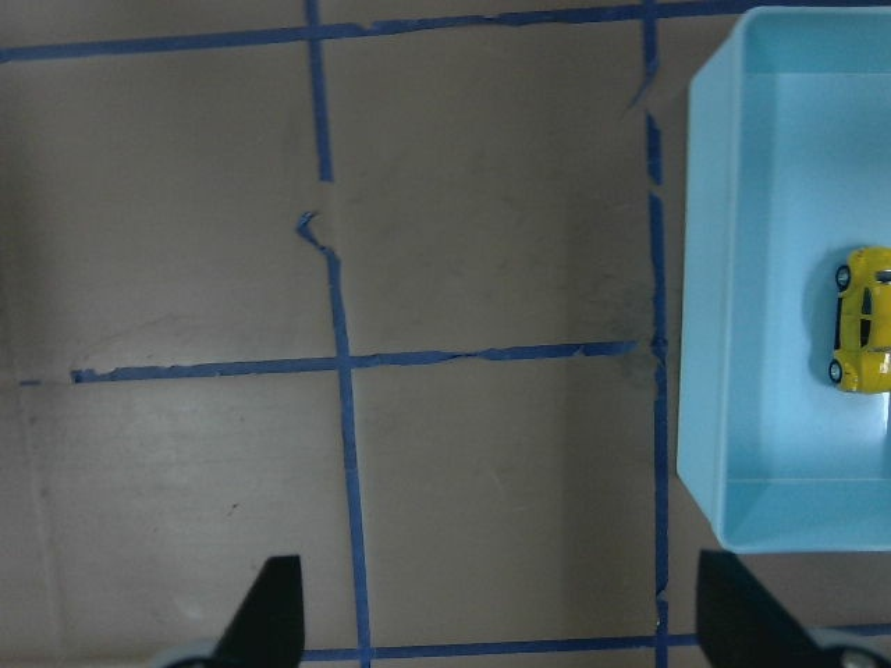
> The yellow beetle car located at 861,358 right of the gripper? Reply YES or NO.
YES.
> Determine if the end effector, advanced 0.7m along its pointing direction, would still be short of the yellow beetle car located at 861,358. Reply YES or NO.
NO.
